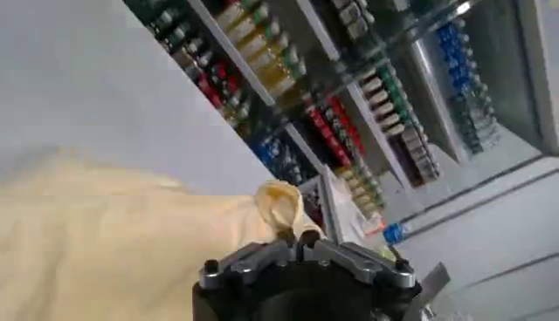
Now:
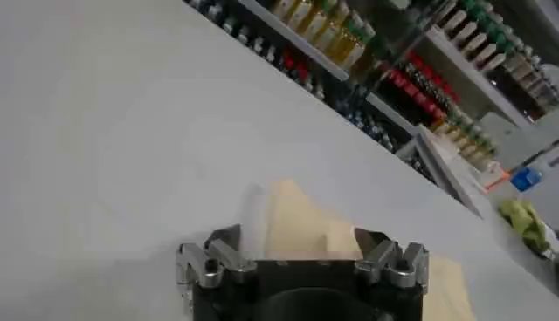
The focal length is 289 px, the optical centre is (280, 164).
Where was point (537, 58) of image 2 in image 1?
[426, 137]
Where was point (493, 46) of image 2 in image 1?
[397, 116]
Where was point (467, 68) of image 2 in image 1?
[374, 128]
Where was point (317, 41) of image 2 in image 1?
[252, 61]
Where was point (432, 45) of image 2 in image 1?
[354, 100]
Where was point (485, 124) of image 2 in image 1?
[381, 180]
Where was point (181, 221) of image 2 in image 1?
out of view
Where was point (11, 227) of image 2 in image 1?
out of view
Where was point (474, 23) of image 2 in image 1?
[386, 93]
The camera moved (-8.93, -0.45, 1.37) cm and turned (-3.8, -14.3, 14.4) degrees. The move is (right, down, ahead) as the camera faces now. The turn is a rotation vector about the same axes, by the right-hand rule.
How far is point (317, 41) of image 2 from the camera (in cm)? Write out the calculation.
Match in image 1: (252, 61)
Lens distortion: small
Corrected for the turn = (252, 61) rotated by (3.8, 14.3, -14.4) degrees = (296, 41)
Parallax in x = 296 - 317 = -21 px
Pixels from centre = 296 - 280 = 16 px
Depth = (focal length · move right - pixels from centre · move ahead) / parallax = (289 · (-8.93) - 16 · 1.37) / (-21) = (-2580.77 - 21.92) / (-21) = -2602.69 / (-21) = 123.9 cm
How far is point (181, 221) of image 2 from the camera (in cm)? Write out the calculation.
Match in image 1: out of view, so can't triangulate
Depth by eye ≈ 20.1 cm
